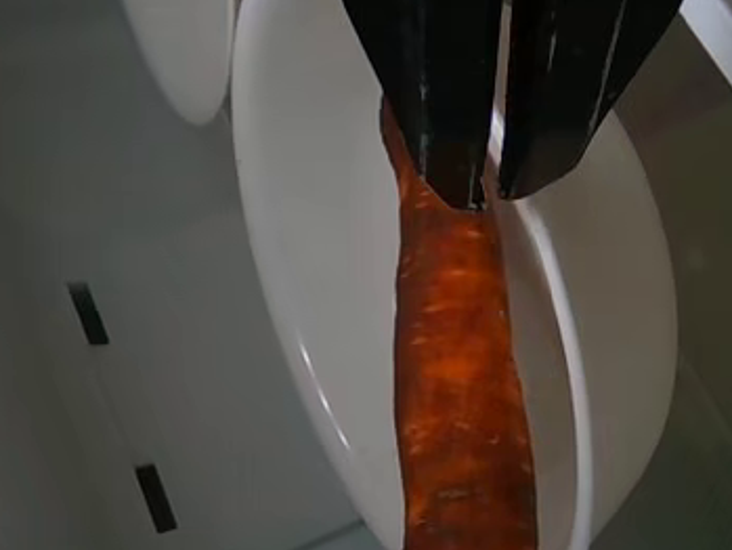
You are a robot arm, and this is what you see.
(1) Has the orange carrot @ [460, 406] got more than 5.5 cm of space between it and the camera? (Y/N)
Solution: Y
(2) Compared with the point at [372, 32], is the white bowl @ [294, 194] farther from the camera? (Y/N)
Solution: Y
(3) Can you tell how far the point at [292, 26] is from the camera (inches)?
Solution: 8.1 in
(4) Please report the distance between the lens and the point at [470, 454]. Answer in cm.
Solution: 13.2 cm
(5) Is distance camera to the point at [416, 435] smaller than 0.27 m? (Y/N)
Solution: Y
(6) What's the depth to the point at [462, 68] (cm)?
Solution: 7.5 cm
